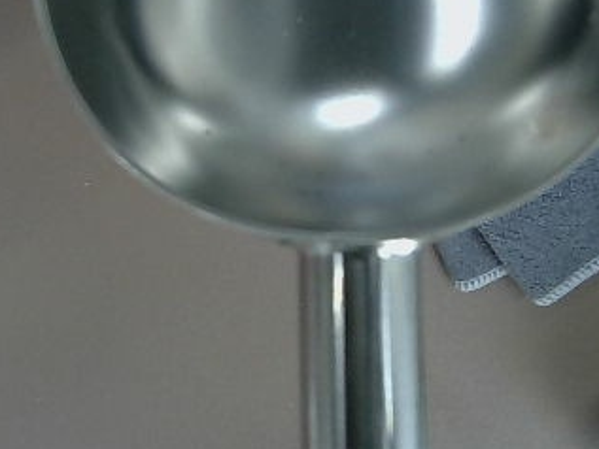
1. Looking at this photo, what's the depth of the surface at 16,112? [millimeters] A rough figure will do. Leave out the unit.
313
2. distance camera the surface at 97,93
[millimeters] A rough figure will do. Leave out the unit.
127
3. Please verify whether the lens is less than 300 mm from the surface at 486,216.
yes
4. distance from camera to the surface at 291,33? [millimeters] A rough figure will do. Leave out the unit.
120
